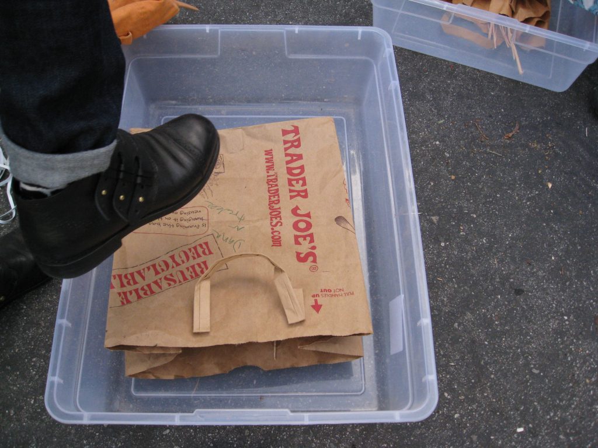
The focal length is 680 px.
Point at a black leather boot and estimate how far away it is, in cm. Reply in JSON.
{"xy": [118, 195], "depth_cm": 75.8}
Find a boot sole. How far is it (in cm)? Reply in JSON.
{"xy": [117, 239], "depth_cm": 79.0}
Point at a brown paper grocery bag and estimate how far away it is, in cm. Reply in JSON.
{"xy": [252, 265], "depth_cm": 88.0}
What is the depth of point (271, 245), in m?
0.898
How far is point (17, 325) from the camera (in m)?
0.946
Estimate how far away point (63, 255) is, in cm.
74.2
